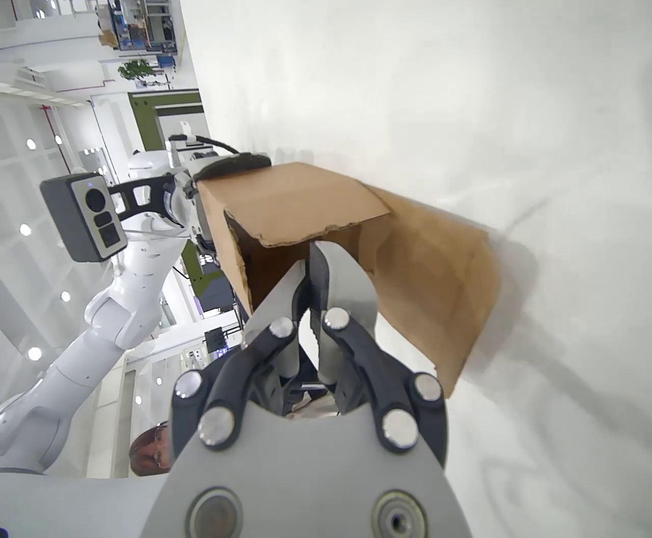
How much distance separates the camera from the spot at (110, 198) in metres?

0.203 m

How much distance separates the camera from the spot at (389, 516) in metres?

0.042 m

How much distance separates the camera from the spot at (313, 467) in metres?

0.049 m

